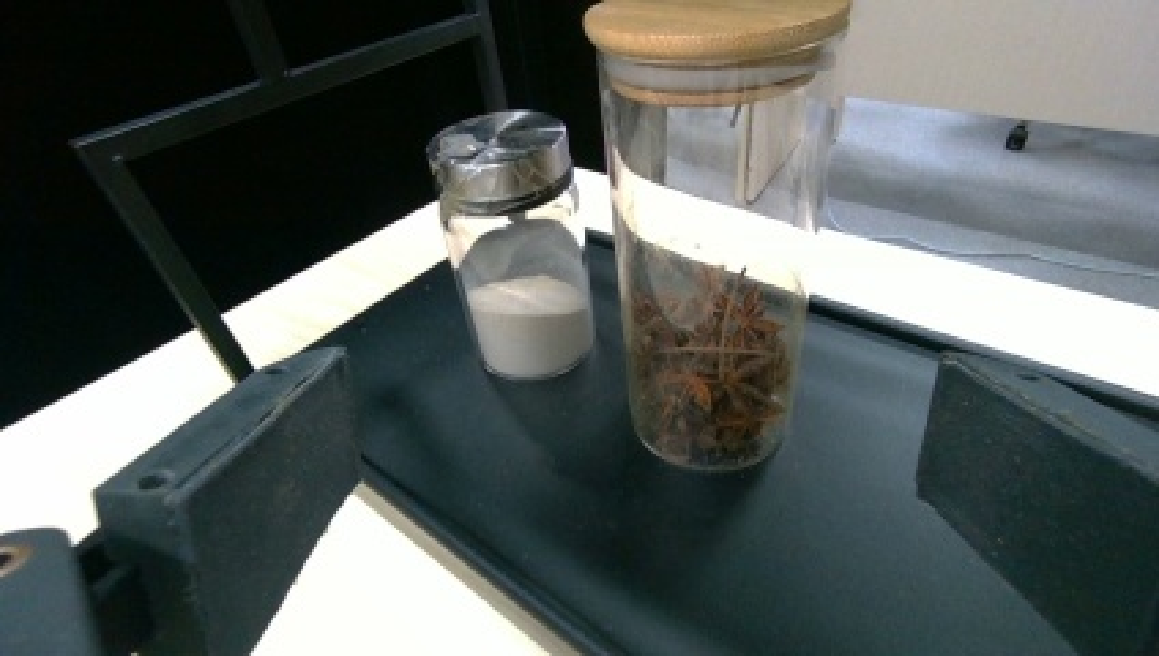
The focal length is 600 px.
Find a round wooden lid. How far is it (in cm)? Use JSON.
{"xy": [690, 34], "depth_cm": 13.3}
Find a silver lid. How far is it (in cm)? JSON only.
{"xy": [501, 159], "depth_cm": 21.2}
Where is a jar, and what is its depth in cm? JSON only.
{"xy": [717, 102], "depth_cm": 14.3}
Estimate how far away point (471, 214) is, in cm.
22.4
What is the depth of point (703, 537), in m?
0.208
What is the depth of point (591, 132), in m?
1.216
